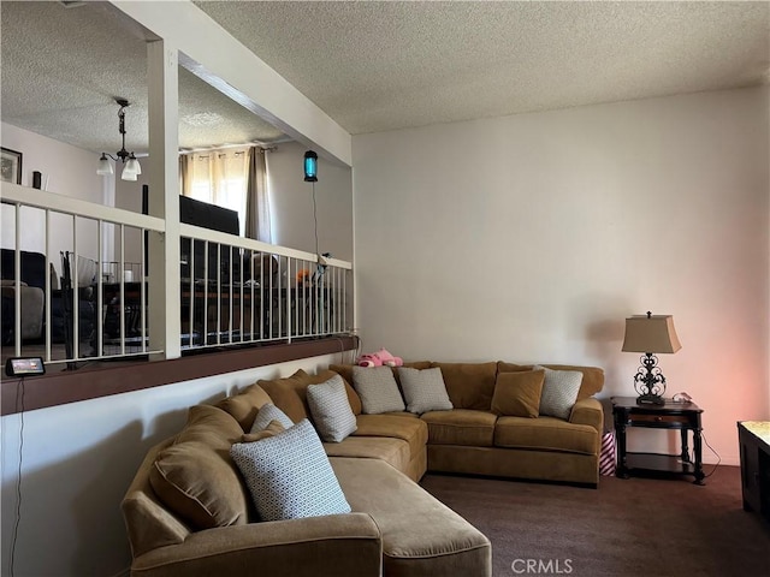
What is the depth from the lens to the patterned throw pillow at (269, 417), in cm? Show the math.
Edge pixels: (250, 429), (294, 424)
Physical span parallel to the image plane: about 22.0 cm
Span in pixels = sqrt((294 - 250)^2 + (429 - 424)^2) = 44 px
Focal length: about 540 px
Distance from the camera = focal length * physical span / span in pixels = 540 * 22.0 / 44 = 270.0 cm
